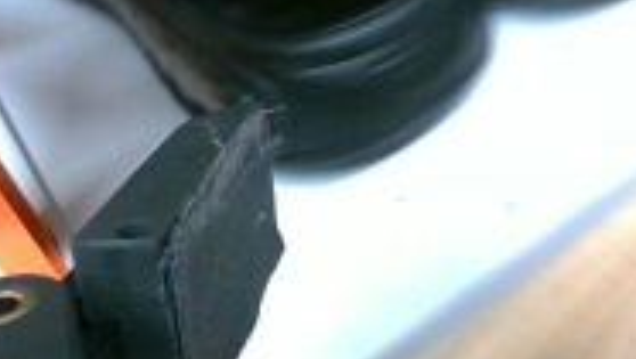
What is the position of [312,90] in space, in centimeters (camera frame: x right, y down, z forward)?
(0.0, -1.8, 14.9)

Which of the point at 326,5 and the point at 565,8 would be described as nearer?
the point at 326,5

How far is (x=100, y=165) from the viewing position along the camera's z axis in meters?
0.18

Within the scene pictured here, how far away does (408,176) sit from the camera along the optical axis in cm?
15.9

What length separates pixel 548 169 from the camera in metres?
0.15

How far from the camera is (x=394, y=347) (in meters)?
0.14

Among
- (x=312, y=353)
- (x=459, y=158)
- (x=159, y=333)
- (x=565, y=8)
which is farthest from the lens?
(x=565, y=8)

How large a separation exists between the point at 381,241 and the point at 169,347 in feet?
0.26

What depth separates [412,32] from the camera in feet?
0.49

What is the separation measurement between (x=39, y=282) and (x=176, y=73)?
9.4cm

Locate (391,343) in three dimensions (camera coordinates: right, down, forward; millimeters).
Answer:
(14, 30, 138)

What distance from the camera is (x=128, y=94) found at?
19.0cm

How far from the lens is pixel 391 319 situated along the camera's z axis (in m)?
0.14

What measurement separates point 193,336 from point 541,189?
9.2 cm

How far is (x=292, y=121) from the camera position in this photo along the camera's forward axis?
0.15 m

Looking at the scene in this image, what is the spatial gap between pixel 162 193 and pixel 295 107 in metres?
0.07

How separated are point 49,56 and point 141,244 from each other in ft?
0.47

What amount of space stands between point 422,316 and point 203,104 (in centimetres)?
6.4

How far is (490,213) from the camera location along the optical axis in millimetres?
150

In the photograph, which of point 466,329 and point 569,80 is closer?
point 466,329

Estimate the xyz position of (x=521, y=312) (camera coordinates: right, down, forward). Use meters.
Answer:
(0.041, 0.027, 0.145)

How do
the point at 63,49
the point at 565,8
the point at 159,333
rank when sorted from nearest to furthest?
the point at 159,333, the point at 565,8, the point at 63,49

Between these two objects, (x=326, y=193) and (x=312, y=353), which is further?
(x=326, y=193)
